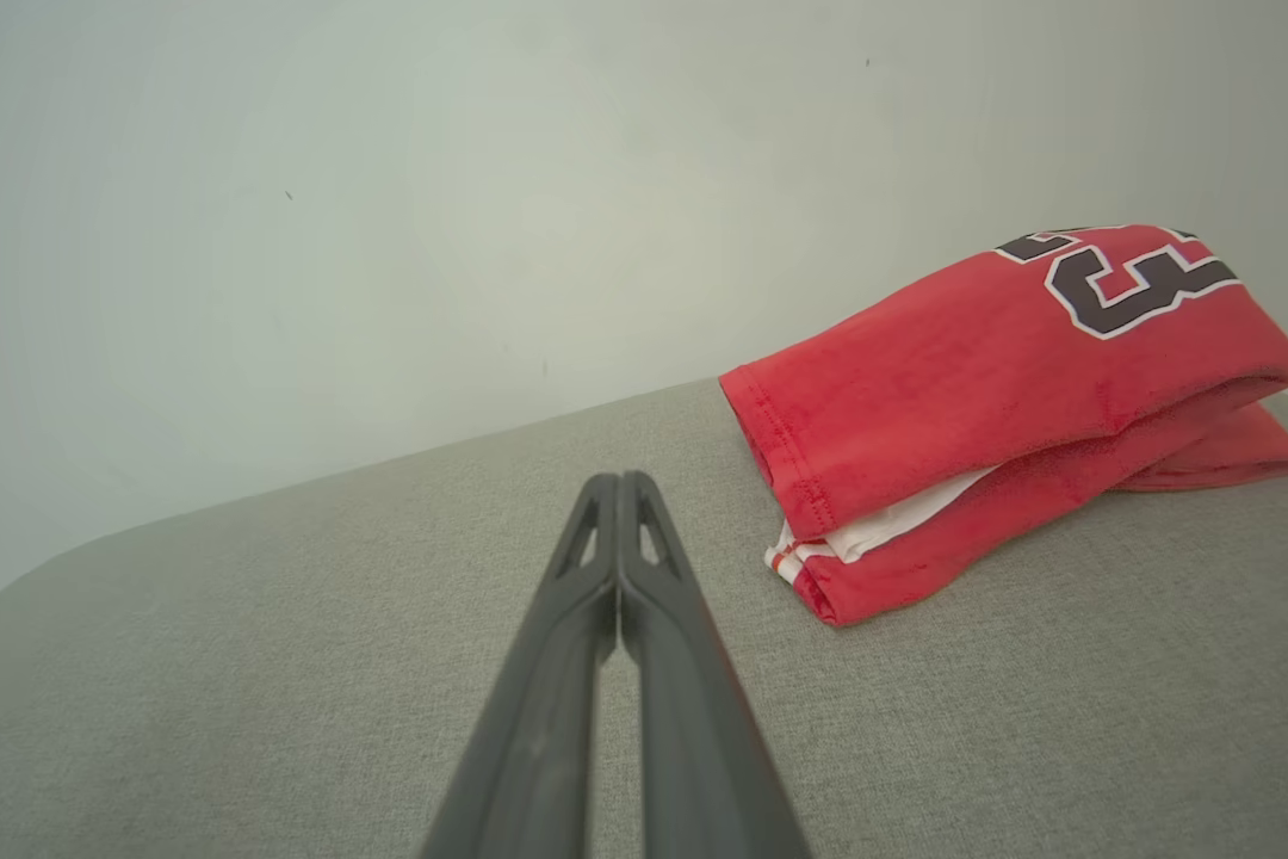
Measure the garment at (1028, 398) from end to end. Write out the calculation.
True size ≈ 20.5 cm
Endpoints: (770, 486), (1269, 317)
Size in the image = √((1269 - 770)² + (486 - 317)²) = 527 px
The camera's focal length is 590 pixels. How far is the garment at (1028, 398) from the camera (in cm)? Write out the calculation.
Distance = focal length × true size / size in the image = 590 × 20.5 / 527 = 23.0 cm
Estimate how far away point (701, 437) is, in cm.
39.6
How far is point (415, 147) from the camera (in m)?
0.56
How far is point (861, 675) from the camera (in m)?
0.21
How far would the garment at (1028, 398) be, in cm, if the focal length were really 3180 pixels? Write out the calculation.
Distance = focal length × true size / size in the image = 3180 × 20.5 / 527 = 123.7 cm
